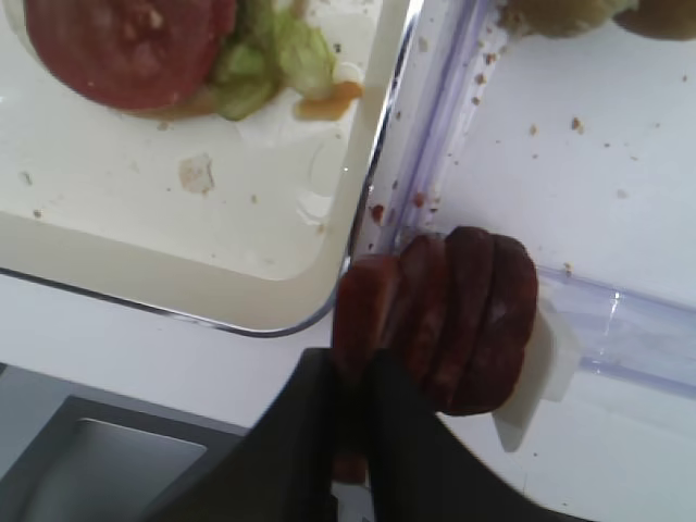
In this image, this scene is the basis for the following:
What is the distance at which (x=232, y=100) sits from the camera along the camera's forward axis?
159 mm

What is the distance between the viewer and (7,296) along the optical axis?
0.692 feet

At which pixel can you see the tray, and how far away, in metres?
(277, 310), 0.185 metres

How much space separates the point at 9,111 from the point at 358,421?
6.36 inches

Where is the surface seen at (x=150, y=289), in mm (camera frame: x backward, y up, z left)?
(-184, -16, 69)

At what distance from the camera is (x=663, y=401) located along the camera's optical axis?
206mm

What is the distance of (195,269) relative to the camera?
0.641 feet

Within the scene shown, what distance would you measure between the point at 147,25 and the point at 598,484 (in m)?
0.236

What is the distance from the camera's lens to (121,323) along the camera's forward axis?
21.2cm

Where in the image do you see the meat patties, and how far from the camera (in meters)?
[440, 320], 0.134 meters

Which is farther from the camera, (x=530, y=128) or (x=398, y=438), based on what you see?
(x=530, y=128)

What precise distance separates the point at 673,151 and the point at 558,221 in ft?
0.134

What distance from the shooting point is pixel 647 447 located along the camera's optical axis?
214 millimetres

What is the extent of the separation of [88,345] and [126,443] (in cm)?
25.4

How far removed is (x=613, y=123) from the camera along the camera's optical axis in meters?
0.172

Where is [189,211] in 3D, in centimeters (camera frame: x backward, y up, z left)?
(-19.1, 1.2, 5.8)

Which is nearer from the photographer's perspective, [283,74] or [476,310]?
[476,310]

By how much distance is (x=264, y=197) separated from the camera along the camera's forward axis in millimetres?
187

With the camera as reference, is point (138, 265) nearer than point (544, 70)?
No
